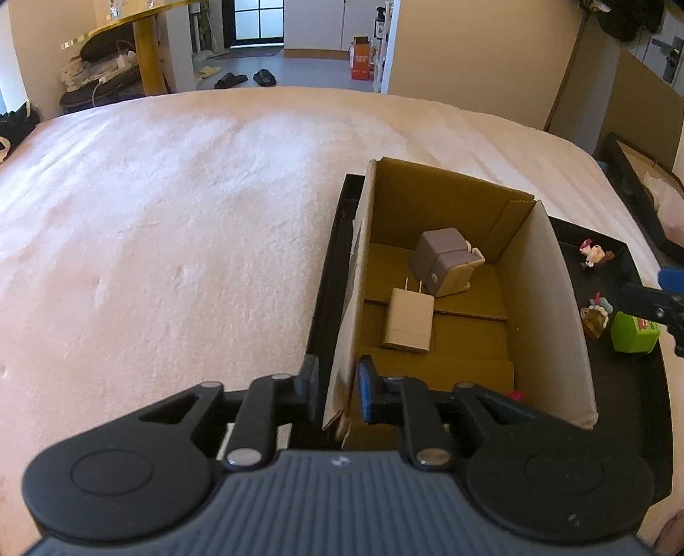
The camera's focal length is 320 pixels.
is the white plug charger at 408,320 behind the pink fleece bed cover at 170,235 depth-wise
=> No.
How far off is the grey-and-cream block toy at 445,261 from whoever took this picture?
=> 0.255 metres.
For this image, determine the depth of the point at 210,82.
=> 1.861 metres.
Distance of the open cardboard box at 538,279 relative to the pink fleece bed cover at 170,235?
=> 0.371 metres.
